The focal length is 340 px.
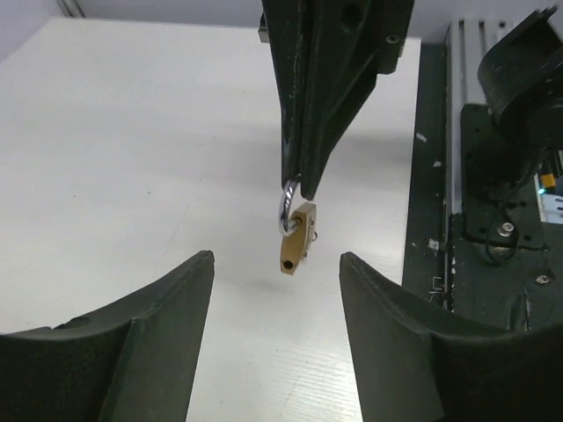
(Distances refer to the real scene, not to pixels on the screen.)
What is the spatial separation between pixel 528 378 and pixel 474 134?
16.54 inches

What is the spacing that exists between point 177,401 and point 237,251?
0.250 meters

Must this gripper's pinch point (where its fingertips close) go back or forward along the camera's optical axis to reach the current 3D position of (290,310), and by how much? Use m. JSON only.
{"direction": "forward", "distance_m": 0.164}

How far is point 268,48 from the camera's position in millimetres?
547

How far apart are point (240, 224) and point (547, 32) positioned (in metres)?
0.310

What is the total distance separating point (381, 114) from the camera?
1.453 feet

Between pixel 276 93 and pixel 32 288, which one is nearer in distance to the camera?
pixel 32 288

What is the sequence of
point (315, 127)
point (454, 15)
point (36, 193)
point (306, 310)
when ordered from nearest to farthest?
point (315, 127) → point (306, 310) → point (36, 193) → point (454, 15)

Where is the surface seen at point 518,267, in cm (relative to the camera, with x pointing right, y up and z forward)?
(21.7, -4.8, 31.3)

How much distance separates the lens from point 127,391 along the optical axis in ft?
0.231

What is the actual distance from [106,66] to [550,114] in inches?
23.91

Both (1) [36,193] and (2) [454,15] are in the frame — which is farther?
(2) [454,15]

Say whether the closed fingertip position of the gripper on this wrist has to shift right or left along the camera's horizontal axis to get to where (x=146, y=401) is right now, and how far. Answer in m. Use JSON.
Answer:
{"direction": "left", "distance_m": 0.029}

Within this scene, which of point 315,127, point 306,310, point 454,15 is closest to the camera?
point 315,127

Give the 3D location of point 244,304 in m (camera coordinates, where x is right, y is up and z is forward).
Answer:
(-0.036, -0.083, 0.320)

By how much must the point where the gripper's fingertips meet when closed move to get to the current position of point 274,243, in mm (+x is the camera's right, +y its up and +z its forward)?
(-6, -9, 203)

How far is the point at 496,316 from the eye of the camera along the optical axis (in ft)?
0.963

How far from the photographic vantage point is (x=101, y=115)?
491mm

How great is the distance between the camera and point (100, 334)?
6.3 cm

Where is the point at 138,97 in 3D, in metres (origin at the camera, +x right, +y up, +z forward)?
(-0.216, 0.178, 0.507)

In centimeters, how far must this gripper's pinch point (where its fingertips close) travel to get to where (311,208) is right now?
5.6

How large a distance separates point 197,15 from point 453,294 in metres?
0.645

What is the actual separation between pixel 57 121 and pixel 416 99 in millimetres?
514

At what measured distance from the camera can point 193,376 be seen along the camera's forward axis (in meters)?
0.122

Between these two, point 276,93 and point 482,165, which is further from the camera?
point 276,93

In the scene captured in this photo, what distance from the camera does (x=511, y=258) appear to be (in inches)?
12.52

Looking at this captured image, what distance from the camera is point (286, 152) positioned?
15.7 cm
